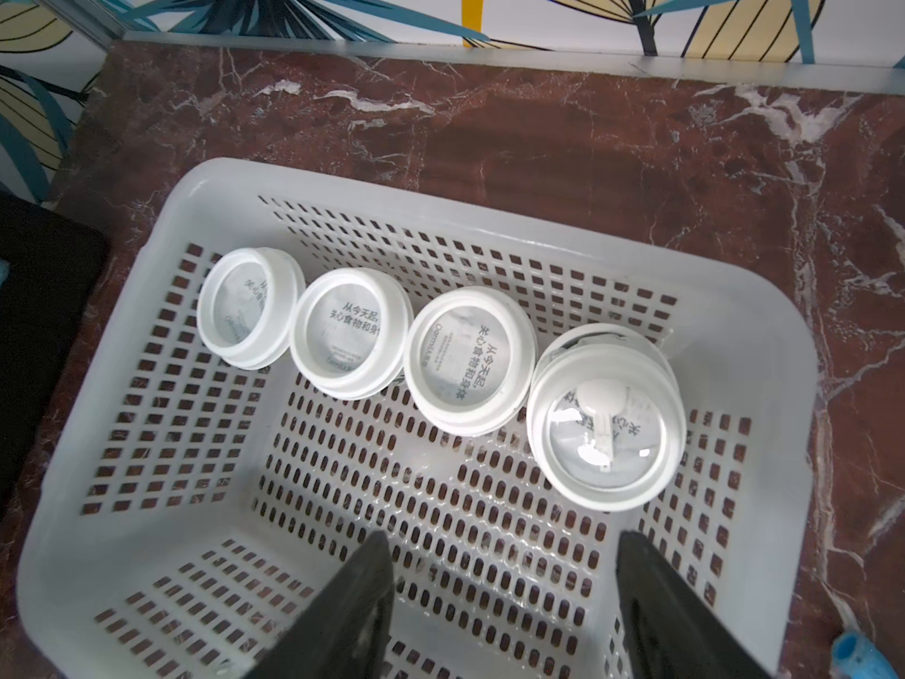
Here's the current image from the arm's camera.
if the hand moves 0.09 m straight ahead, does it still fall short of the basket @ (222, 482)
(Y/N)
Y

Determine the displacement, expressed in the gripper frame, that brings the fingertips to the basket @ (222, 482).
Left 0.212 m / down 0.134 m / forward 0.146 m

